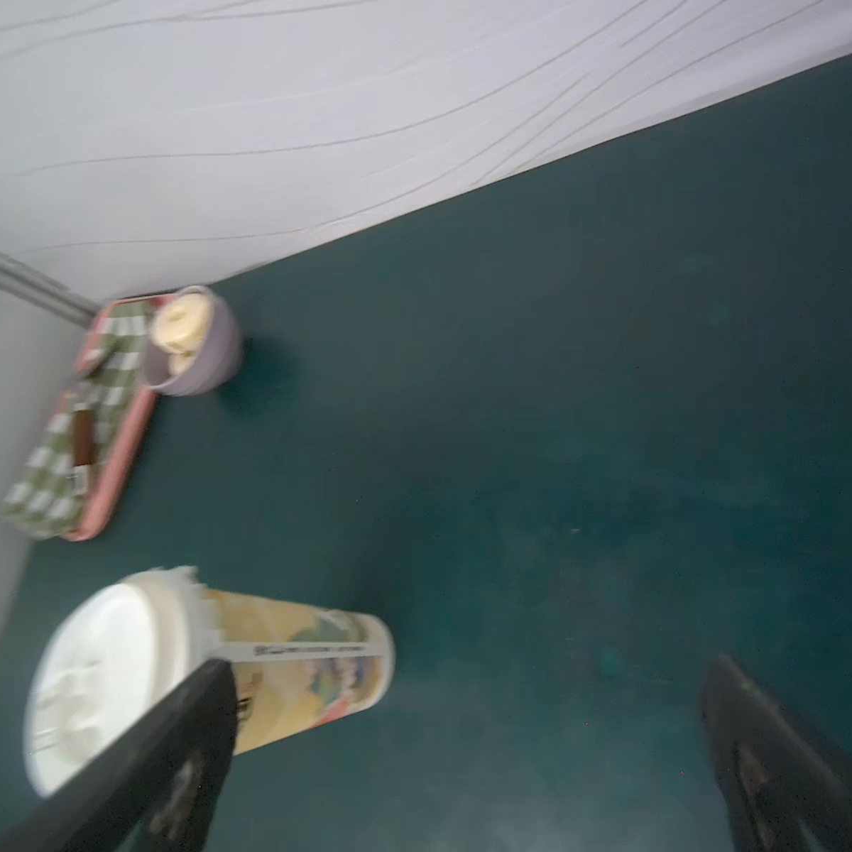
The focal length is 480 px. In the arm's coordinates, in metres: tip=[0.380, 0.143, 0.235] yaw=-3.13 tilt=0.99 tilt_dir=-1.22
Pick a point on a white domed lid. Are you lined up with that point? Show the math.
White domed lid: pixel (93, 690)
Spot straight below the gripper: (633, 674)
Offset right in the image ≈ -0.226 m
Offset up in the image ≈ -0.007 m
Image right, in the arm's axes = (cos(yaw), sin(yaw)) = (cos(-3.13), sin(-3.13)) = (-1.000, -0.012)
Image up, in the arm's axes = (-sin(yaw), cos(yaw)) = (0.012, -1.000)
Move = offset right * image right + offset up * image up = -0.226 * (-1.000, -0.012) + (-0.007) * (0.012, -1.000) = (0.226, 0.010) m
Target = tip + move = (0.380, 0.143) + (0.226, 0.010) = (0.606, 0.153) m
Distance to move = sqrt(0.226^2 + 0.010^2) = 0.226 m
Lined up (within 0.02 m)? 0.226 >= 0.02, so no
